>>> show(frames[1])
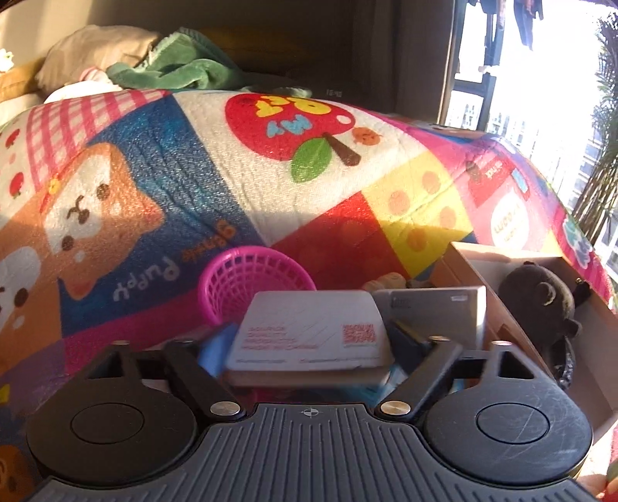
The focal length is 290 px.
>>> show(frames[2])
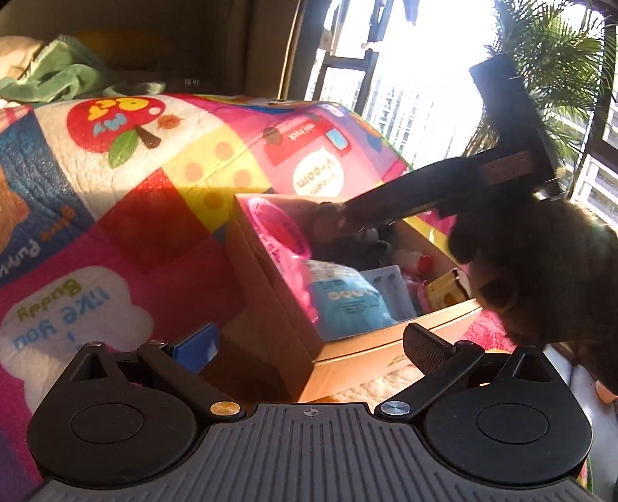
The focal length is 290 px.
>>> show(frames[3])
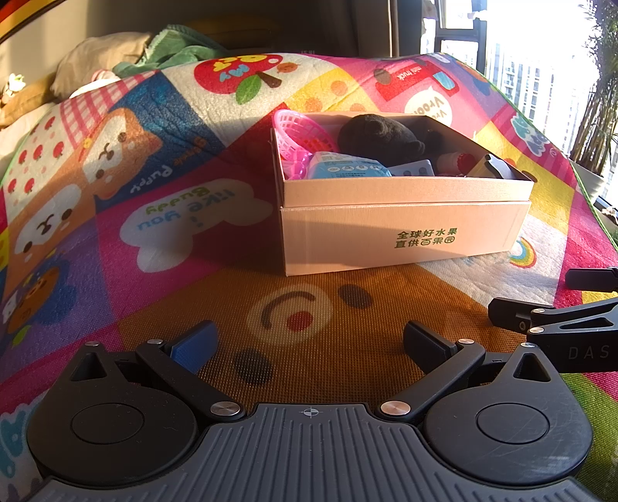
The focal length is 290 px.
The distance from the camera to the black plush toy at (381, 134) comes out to 26cm.
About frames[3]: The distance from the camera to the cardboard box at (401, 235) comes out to 18cm.
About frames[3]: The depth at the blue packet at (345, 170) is 20cm.
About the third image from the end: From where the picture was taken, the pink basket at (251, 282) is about 21cm away.
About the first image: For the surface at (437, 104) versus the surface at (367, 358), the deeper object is the surface at (437, 104).
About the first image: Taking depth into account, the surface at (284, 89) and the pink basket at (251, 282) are 54cm apart.
